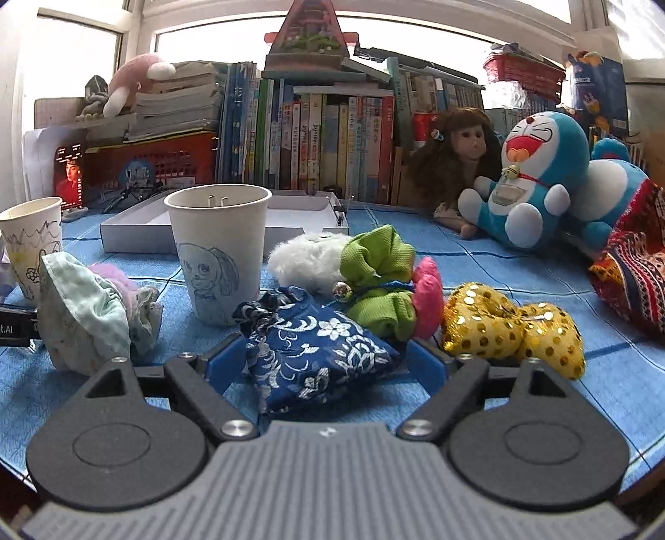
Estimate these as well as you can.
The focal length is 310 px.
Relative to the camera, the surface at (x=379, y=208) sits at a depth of 576 mm.
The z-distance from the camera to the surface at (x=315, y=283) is 244 mm.
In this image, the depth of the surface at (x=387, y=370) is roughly 149 mm.
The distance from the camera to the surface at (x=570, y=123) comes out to 316 mm.
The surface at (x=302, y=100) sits 573 mm from the camera.
